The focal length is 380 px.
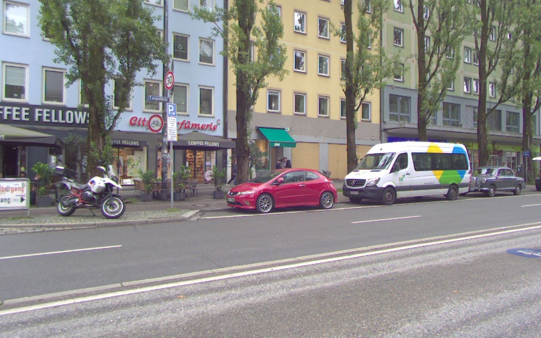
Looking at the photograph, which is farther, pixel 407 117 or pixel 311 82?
pixel 407 117

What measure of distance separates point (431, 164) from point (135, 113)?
50.9 feet

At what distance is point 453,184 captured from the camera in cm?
1799

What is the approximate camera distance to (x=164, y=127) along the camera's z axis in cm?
1209

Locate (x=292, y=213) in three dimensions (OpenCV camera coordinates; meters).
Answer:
(0.65, 1.27, 11.32)

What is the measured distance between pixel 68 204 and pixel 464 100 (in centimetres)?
3788

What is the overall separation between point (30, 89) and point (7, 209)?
9429mm

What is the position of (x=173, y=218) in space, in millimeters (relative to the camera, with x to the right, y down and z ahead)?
(-2677, 1308, 10278)

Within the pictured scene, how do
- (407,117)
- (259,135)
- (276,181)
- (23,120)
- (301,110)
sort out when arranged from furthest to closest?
(407,117), (301,110), (259,135), (23,120), (276,181)

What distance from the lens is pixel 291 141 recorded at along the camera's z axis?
24.8 m

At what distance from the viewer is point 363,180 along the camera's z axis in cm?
1526

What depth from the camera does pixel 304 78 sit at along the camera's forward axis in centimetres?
2738

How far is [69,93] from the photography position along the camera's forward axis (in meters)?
19.0

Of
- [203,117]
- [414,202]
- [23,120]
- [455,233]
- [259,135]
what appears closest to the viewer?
[455,233]

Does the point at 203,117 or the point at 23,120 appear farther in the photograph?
the point at 203,117

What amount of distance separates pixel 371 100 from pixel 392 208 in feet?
66.3

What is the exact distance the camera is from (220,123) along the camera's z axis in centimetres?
2382

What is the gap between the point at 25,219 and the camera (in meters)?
9.18

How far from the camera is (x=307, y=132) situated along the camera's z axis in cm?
2767

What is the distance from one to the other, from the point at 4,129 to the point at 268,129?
51.1ft

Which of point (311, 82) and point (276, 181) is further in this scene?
point (311, 82)

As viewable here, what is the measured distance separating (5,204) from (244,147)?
1014cm

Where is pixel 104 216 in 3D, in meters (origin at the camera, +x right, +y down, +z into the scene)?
(-4.45, 1.22, 9.91)
